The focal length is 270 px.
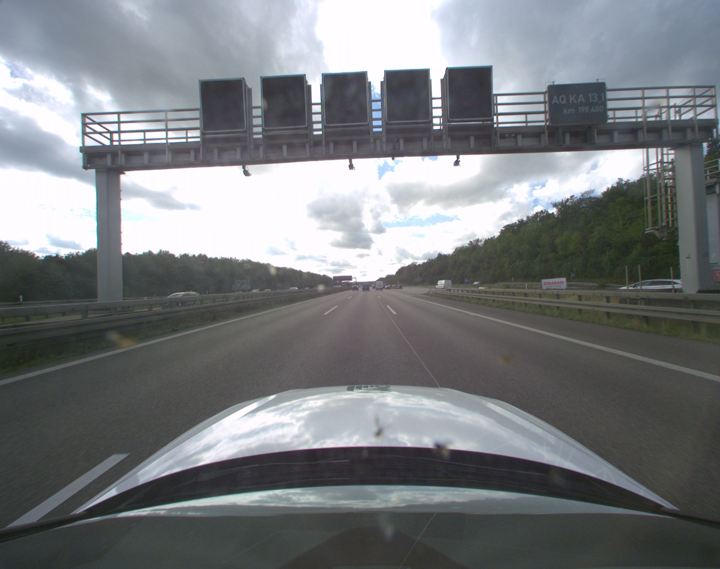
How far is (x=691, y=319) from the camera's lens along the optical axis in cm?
714

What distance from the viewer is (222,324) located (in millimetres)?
11112

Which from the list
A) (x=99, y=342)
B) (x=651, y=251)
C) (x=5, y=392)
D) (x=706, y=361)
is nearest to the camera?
(x=5, y=392)

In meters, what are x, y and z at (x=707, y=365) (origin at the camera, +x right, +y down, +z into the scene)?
(6.07, 1.44, 4.78)

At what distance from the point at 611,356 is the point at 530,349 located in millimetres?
1402

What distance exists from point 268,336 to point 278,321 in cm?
383

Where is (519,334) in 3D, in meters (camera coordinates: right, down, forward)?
(4.58, 1.51, 8.01)

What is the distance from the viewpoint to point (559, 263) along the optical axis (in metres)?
62.4

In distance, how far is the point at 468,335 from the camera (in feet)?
26.3

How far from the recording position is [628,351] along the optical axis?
5771 mm

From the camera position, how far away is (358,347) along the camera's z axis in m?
6.60

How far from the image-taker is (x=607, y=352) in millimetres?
5726

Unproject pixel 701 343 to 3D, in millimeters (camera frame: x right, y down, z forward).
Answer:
(8040, 1421, 6438)

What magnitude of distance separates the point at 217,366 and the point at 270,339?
96.5 inches

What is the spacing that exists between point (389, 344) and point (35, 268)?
58833mm

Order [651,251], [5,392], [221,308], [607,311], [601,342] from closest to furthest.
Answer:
[5,392] < [601,342] < [607,311] < [221,308] < [651,251]

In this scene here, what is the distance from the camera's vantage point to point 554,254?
65.8 meters

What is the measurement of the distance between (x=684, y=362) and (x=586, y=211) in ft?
290

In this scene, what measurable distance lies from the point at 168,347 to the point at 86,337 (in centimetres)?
245

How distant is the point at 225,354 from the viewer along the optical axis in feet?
20.0

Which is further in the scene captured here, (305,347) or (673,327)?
(673,327)

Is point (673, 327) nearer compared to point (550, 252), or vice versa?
point (673, 327)

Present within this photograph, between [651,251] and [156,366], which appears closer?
[156,366]
